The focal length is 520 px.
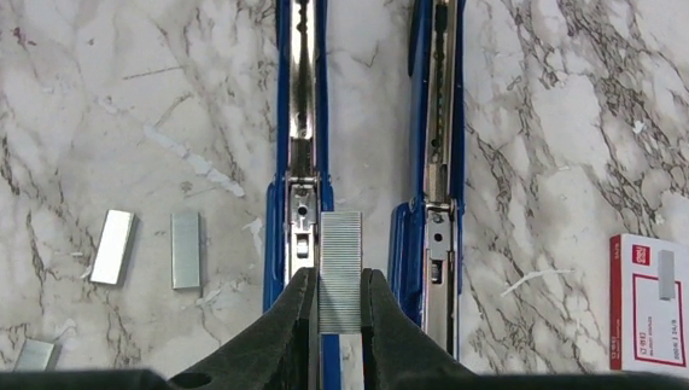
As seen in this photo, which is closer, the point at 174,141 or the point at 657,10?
the point at 174,141

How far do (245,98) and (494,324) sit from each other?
0.553 ft

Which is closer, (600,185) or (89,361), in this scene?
(89,361)

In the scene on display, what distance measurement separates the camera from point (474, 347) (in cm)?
24.5

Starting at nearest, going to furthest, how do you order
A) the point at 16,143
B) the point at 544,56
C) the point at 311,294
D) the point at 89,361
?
1. the point at 311,294
2. the point at 89,361
3. the point at 16,143
4. the point at 544,56

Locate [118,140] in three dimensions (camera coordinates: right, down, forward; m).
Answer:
(-0.109, -0.026, 0.259)

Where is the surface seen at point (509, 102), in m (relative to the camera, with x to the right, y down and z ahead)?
(0.092, -0.052, 0.291)

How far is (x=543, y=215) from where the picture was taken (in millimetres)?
271

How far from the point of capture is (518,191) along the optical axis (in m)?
0.274

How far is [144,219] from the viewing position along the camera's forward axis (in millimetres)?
248

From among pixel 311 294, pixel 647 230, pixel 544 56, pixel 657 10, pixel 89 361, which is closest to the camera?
pixel 311 294

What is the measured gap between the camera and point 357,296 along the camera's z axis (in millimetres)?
143

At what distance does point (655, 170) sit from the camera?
0.287 metres

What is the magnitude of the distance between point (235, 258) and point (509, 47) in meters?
0.195

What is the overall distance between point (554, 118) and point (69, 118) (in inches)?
9.98

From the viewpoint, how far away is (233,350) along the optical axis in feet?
0.290

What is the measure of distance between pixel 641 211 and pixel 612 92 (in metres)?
0.073

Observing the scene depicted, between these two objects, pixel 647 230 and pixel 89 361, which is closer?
pixel 89 361

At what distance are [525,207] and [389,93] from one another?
94mm

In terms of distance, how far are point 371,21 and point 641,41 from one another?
16.8cm

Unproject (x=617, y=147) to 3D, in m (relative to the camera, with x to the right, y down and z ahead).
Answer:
(0.154, -0.027, 0.289)

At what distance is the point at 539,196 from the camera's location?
10.80 inches

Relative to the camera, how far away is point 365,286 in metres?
0.130
